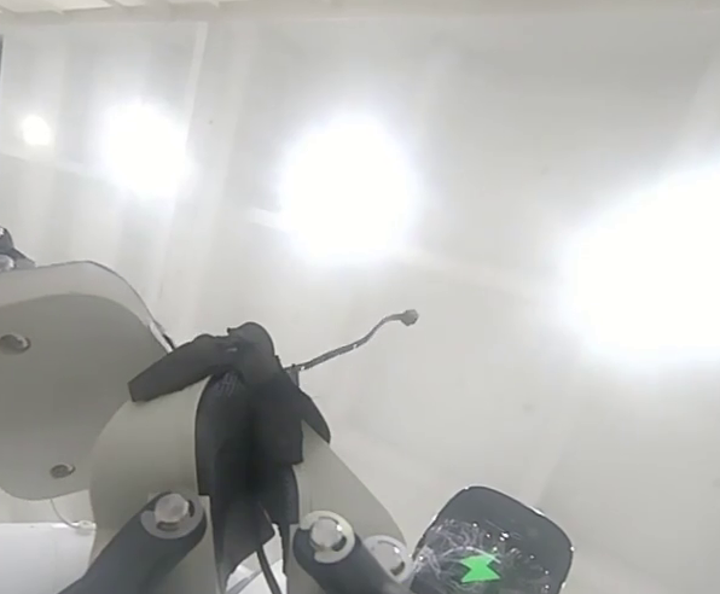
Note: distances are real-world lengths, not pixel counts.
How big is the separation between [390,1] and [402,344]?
2.614 meters

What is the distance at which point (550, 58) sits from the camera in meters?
4.433

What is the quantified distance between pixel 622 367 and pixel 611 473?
833 mm

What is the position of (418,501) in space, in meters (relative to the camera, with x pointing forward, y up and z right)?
(4.607, -1.821, 0.483)

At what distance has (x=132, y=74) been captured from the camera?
16.869ft

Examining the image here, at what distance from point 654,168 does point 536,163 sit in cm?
72.5

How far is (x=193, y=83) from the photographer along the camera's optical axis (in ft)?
16.405

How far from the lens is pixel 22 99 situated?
214.04 inches

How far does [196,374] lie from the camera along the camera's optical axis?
0.336ft

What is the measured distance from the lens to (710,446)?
4311mm

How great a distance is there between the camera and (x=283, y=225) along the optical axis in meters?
4.735

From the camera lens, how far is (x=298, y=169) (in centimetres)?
473.5

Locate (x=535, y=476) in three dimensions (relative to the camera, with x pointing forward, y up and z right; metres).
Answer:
(4.471, -1.498, 1.369)

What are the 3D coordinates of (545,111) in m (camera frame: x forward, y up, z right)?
(4.420, 1.211, 1.215)

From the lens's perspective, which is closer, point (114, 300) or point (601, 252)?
point (114, 300)

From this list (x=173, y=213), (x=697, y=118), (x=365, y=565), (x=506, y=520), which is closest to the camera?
(x=365, y=565)

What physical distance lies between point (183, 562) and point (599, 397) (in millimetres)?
4825

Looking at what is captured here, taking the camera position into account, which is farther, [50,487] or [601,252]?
[601,252]

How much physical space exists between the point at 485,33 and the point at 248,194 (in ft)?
6.850

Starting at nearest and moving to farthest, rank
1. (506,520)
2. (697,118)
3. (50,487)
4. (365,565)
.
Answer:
(365,565), (50,487), (506,520), (697,118)

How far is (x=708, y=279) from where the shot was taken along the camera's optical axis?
433.8 centimetres

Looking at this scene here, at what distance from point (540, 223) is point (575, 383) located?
1.226 meters

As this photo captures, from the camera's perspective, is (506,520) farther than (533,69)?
No
